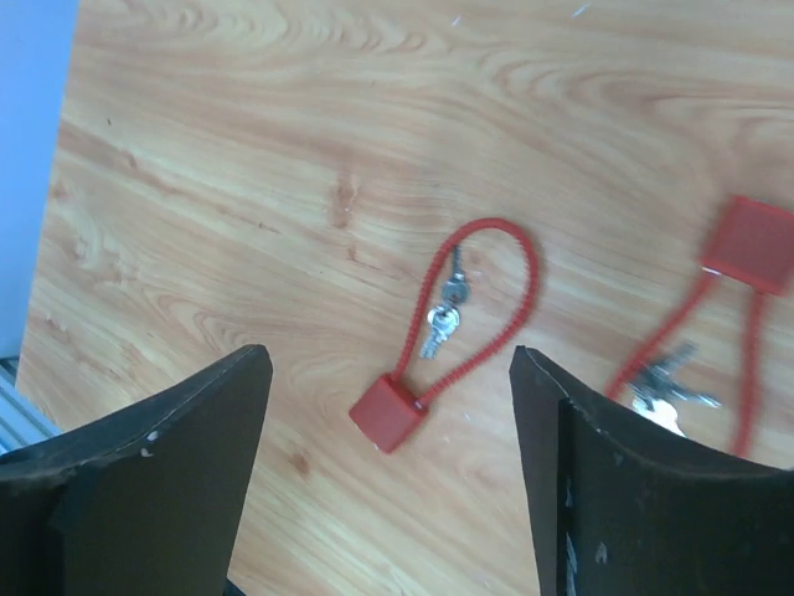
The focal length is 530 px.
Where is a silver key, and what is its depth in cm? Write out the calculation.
Pixel: (443, 317)
Edge pixels: (420, 348), (453, 306)
Size in pixels = √((453 − 420)² + (348 − 306)²) = 53 px
Real size ≈ 3.1 cm
Depth = focal length × real size / size in pixels = 530 × 3.1 / 53 = 31.0 cm
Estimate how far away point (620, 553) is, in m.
0.069
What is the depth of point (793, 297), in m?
0.216
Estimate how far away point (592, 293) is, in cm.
25.4
